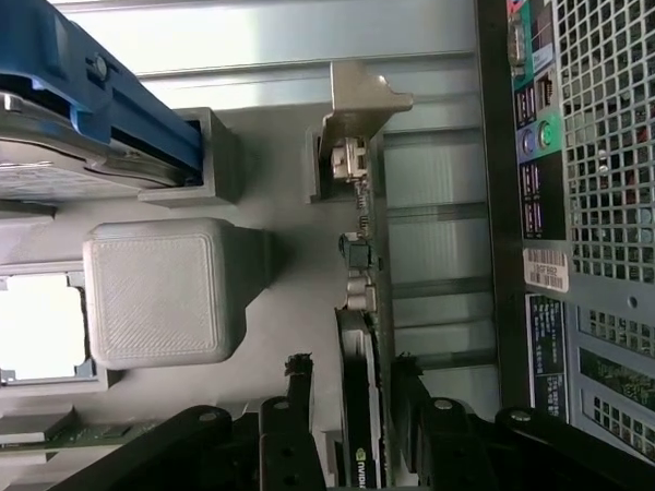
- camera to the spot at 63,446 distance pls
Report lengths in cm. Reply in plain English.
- The estimated depth of the spot at 63,446 from the camera is 19.8 cm.
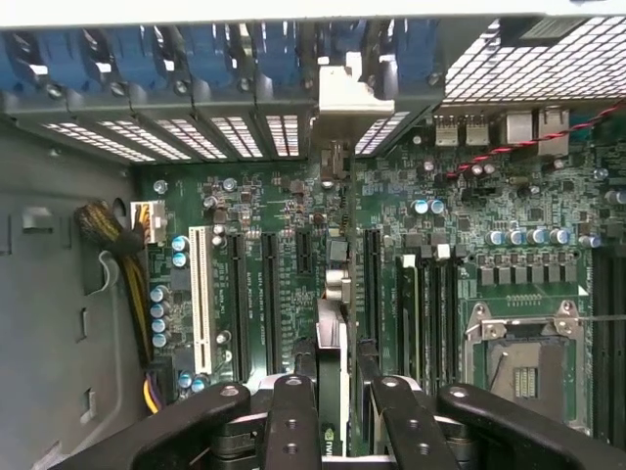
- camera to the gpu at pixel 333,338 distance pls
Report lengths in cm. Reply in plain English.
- The estimated depth of the gpu at pixel 333,338 from the camera is 14.0 cm.
